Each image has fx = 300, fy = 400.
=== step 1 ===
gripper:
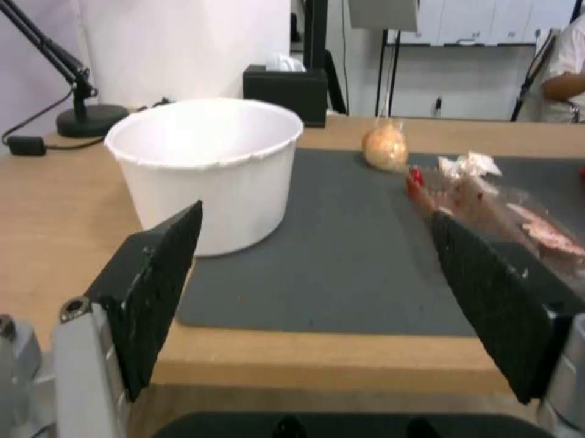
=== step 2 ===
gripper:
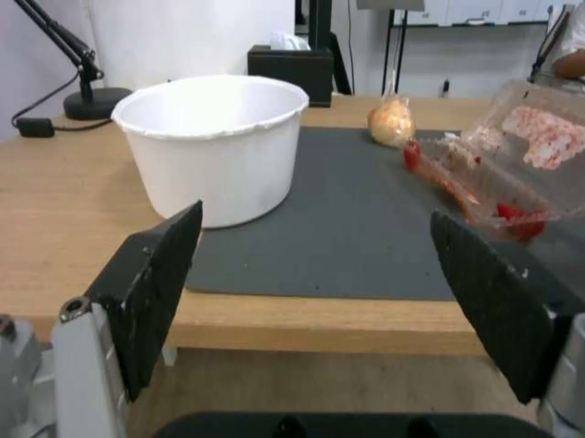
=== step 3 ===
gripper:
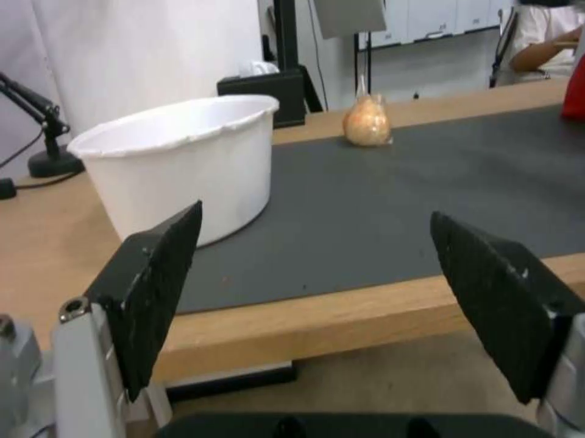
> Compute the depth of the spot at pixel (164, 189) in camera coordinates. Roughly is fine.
27 cm
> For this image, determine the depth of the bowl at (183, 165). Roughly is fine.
27 cm
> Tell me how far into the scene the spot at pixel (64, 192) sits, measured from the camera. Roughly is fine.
51 cm
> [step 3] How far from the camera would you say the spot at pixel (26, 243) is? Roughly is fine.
37 cm
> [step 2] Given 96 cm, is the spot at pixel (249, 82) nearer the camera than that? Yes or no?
Yes
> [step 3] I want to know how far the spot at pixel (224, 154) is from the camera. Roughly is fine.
28 cm
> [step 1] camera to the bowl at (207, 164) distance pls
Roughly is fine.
27 cm
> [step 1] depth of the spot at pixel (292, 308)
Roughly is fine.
28 cm
